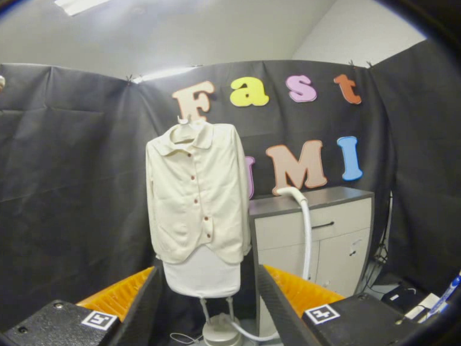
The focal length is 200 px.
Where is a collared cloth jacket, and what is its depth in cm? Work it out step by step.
Pixel: (196, 169)
Endpoints: (147, 195), (248, 190)
Size in the image = √((248 − 147)² + (195 − 190)²) = 101 px
Real size ≈ 42.2 cm
Distance from the camera = focal length × real size ÷ size in the image = 200 × 42.2 ÷ 101 = 83.6 cm
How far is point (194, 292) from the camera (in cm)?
77.4
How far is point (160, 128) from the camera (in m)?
1.105
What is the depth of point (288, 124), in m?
1.029
